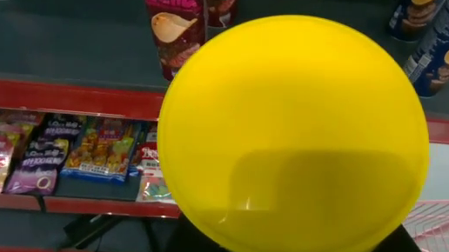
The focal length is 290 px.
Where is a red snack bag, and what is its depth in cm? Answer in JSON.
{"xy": [174, 6], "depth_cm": 30.3}
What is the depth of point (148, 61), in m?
0.427
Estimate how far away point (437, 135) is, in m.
0.446
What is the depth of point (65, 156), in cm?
76.9
